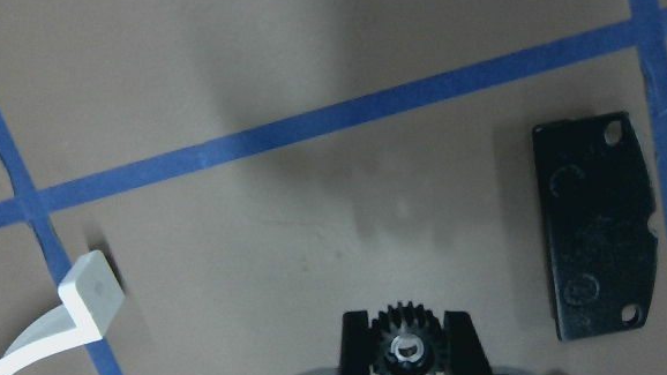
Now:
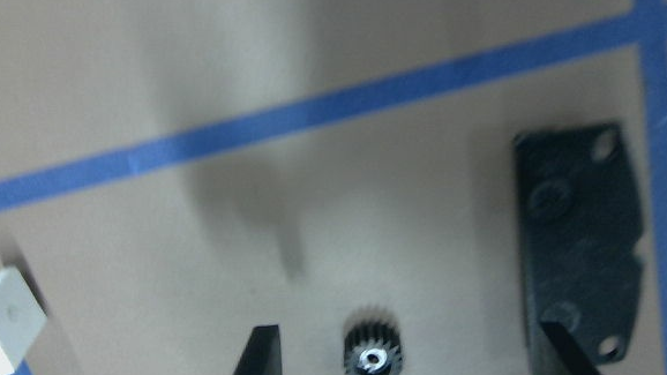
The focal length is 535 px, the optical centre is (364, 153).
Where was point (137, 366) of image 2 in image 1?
[204, 338]
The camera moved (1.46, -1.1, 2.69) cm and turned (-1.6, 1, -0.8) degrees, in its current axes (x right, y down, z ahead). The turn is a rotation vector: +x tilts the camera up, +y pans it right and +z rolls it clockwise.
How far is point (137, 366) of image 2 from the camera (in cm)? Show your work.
In image 1: (204, 338)
Lens distortion: small
With the camera's turn undone = (204, 338) rotated by (1.6, -1, 0.8) degrees = (193, 320)
Disparity in x = 193 - 137 = 56 px
Pixels from centre = 193 - 364 = -171 px
Depth = (focal length * move right - pixels from centre * move ahead) / disparity = (535 * 1.46 - (-171) * 2.69) / 56 = (781.1 - (-459.99)) / 56 = 1241.09 / 56 = 22.2 cm
